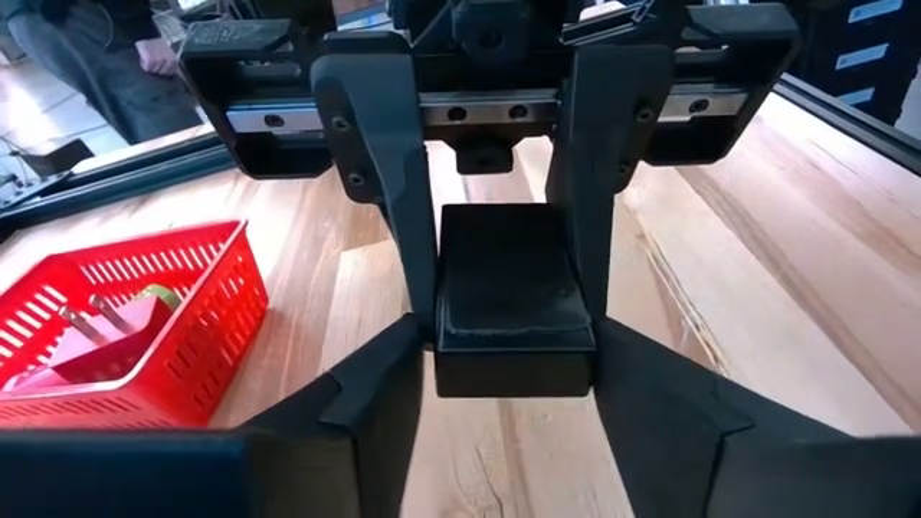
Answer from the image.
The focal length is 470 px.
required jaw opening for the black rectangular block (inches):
1.3
